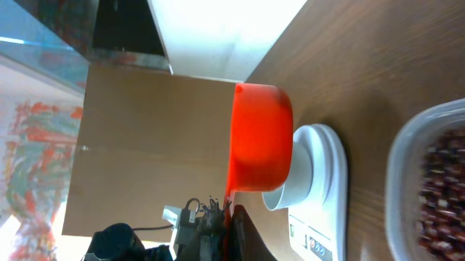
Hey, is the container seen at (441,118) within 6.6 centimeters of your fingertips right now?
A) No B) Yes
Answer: A) No
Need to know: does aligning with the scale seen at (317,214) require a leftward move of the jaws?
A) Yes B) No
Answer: B) No
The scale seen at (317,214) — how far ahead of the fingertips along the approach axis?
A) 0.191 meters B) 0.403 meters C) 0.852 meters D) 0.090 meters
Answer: A) 0.191 meters
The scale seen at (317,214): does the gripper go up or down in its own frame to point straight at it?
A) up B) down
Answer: B) down
